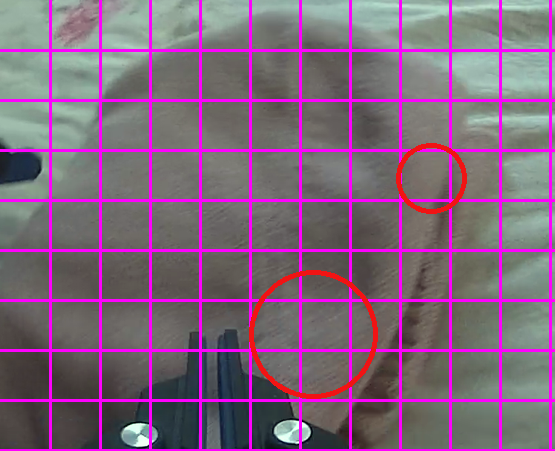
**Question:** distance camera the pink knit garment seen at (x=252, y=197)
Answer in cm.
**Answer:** 18.8

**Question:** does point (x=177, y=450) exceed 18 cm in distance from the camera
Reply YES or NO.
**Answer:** NO

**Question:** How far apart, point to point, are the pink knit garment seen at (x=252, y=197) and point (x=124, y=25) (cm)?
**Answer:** 32.4

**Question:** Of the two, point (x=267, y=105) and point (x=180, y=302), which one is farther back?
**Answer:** point (x=267, y=105)

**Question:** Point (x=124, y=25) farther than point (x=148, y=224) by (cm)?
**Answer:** 21.6

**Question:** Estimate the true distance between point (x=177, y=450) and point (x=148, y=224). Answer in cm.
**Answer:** 13.0

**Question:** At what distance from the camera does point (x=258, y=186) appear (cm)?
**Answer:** 19.0

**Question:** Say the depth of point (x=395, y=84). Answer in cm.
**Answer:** 19.8

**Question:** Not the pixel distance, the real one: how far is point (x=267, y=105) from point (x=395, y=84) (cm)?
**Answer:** 6.1

